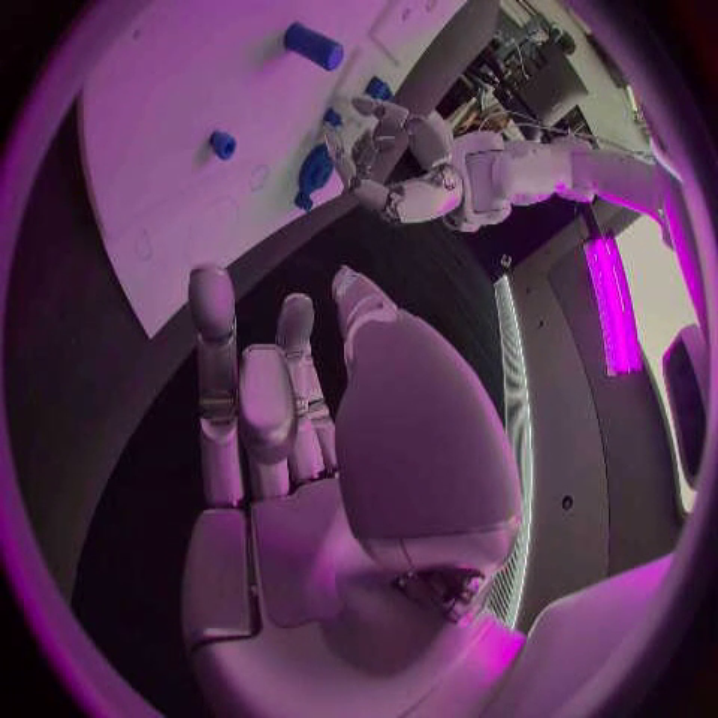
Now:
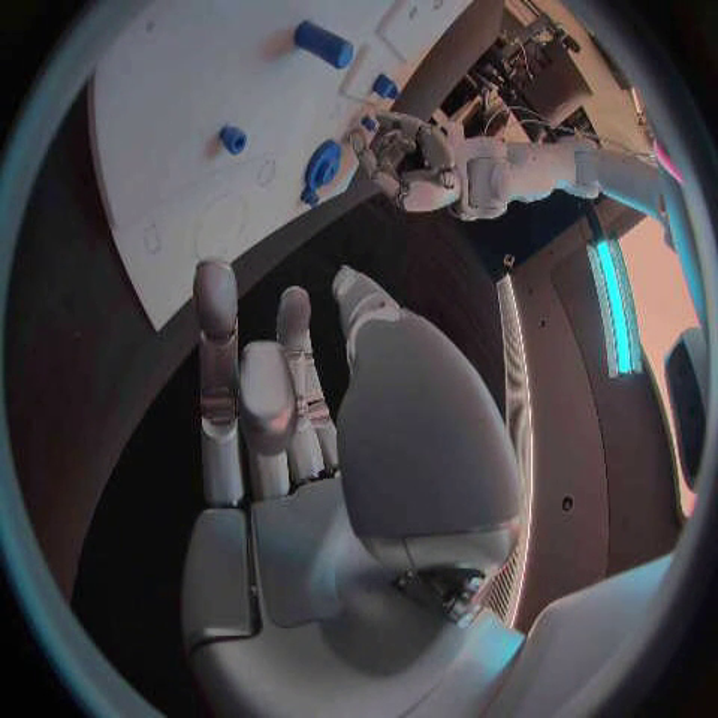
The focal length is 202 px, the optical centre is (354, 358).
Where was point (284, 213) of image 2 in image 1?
[279, 217]
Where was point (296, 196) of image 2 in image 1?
[290, 201]
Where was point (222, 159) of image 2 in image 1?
[212, 165]
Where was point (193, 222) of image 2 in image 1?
[186, 228]
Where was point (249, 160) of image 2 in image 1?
[240, 165]
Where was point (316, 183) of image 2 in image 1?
[309, 187]
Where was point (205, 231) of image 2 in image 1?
[198, 236]
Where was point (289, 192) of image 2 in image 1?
[282, 196]
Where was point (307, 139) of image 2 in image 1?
[299, 143]
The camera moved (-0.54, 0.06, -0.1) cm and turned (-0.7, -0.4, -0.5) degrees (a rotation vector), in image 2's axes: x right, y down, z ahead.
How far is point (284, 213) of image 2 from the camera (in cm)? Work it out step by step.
Same point in image 1: (279, 217)
Lens distortion: too large to triangulate
Depth by eye ≈ 24.1 cm
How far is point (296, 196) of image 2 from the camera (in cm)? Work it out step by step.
Same point in image 1: (290, 201)
Lens distortion: too large to triangulate
Depth by eye ≈ 23.6 cm
